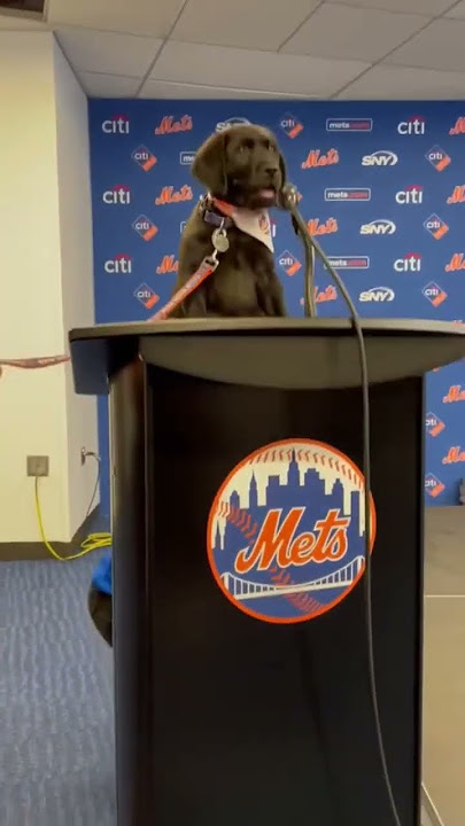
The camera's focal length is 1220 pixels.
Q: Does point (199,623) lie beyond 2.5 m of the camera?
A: Nope.
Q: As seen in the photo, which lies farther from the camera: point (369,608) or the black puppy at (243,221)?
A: The black puppy at (243,221) lies farther out.
